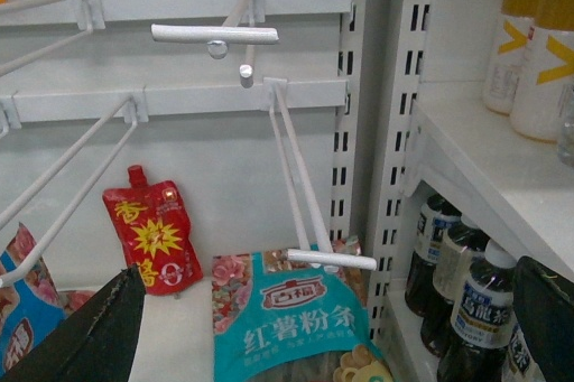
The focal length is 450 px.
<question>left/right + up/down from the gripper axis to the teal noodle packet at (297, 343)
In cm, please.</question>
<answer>right by 0.5 cm, down by 30.6 cm</answer>
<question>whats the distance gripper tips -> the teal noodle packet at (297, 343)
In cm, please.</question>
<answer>39.3 cm</answer>
